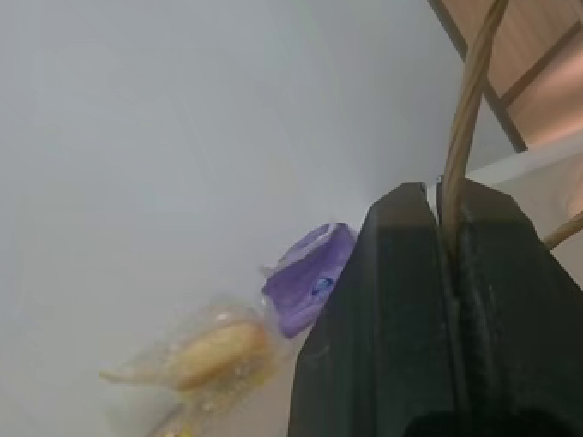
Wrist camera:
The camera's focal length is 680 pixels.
How far is it from the surface at <280, 328> over to the surface at <107, 107>? Measure in cm. Just the number.
=> 32.8
Farther one, the surface at <458, 208> or the surface at <280, 328>?
=> surface at <280, 328>
distance camera the surface at <127, 89>
Measure in cm. Just the number.
=> 82.4
Work out how far the surface at <141, 41> is from the camera's viewpoint. Measure in cm. Just the number.
=> 83.9
